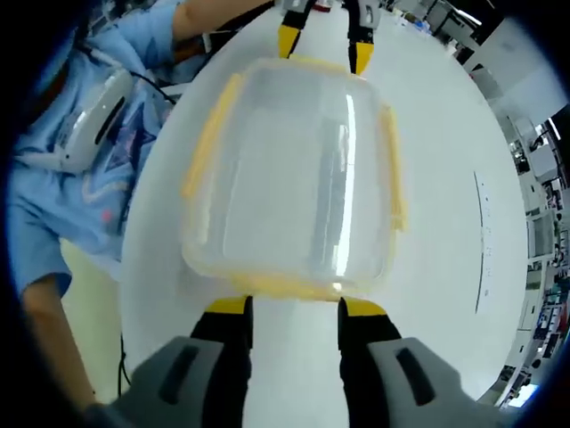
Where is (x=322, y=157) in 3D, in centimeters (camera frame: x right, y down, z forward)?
(3.0, -6.6, 20.4)

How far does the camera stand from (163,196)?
0.554ft

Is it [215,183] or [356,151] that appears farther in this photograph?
[356,151]

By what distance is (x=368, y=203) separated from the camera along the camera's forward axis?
0.654 ft

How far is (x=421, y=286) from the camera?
7.41 inches

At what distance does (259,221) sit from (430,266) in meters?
0.22

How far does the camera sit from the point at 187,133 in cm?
18.8

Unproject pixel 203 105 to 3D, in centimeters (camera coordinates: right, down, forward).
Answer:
(-12.6, -15.0, 19.9)

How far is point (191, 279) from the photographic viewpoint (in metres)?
0.16

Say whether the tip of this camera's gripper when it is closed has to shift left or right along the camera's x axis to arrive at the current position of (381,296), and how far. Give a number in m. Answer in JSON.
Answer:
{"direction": "right", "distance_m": 0.083}

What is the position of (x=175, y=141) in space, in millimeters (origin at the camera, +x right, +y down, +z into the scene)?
(-149, -93, 184)

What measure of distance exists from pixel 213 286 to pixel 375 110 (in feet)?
1.03

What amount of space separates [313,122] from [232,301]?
0.693 feet

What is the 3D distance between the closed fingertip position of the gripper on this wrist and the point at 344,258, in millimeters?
68

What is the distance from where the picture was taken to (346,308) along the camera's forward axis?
3.48 inches

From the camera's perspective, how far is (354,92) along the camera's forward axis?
240 mm

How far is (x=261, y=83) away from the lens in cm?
22.0

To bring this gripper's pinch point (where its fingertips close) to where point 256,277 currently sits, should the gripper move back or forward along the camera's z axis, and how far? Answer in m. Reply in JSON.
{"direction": "back", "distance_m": 0.029}

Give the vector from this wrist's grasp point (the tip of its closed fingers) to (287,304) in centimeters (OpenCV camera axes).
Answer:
(-2.0, 2.9, 3.8)

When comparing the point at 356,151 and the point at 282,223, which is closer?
the point at 282,223

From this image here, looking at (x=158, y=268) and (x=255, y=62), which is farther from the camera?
(x=255, y=62)

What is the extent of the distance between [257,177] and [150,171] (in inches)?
5.41

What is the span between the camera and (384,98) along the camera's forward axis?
248mm

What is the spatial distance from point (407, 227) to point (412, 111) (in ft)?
0.74

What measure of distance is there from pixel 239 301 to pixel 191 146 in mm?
182
